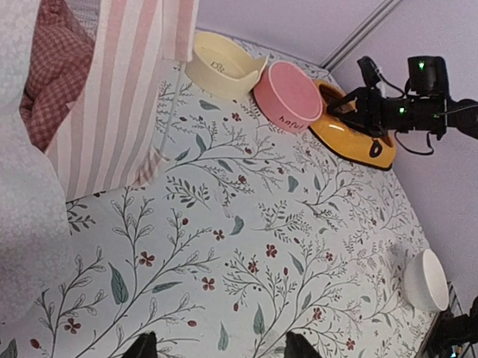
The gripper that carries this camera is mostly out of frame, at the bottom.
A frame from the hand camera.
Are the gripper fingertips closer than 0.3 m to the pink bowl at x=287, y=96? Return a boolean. false
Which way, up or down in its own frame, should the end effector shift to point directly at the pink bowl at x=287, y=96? up
